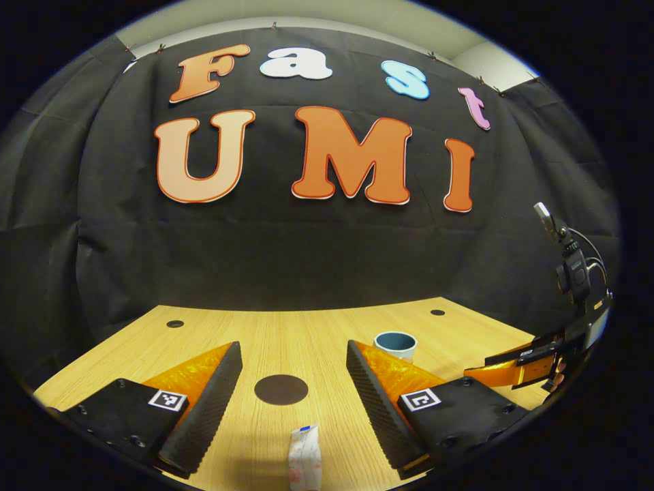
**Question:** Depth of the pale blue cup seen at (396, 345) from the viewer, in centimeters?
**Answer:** 29.2cm.

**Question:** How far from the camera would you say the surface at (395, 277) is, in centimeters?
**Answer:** 67.9cm.

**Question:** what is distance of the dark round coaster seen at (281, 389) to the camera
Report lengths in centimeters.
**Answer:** 25.5cm.

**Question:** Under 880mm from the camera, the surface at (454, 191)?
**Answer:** Yes.

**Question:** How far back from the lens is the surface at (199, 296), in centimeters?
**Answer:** 56.9cm.

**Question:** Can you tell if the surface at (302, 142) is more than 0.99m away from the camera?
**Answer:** No.

